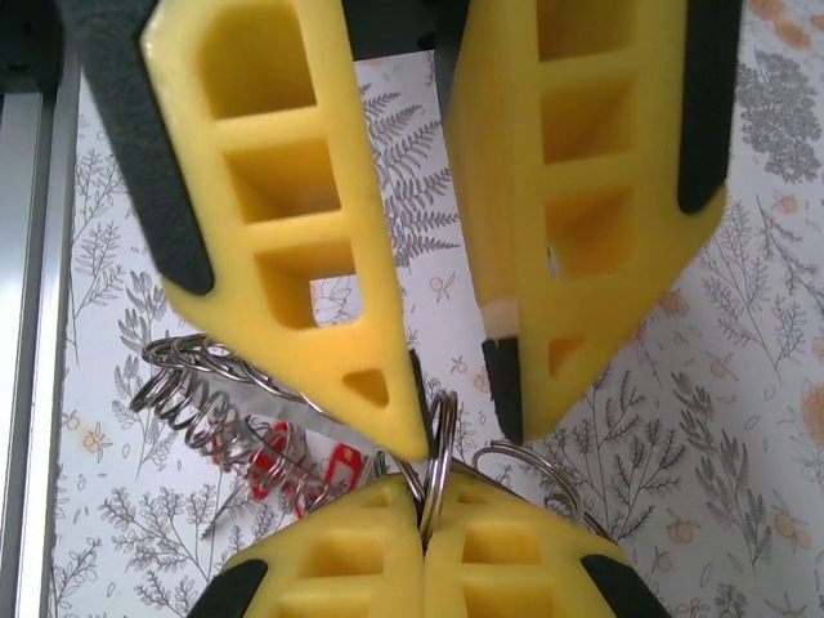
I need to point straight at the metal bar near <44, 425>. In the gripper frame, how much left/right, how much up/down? left by 18.5cm; down by 8.6cm
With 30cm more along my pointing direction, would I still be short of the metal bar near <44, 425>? no
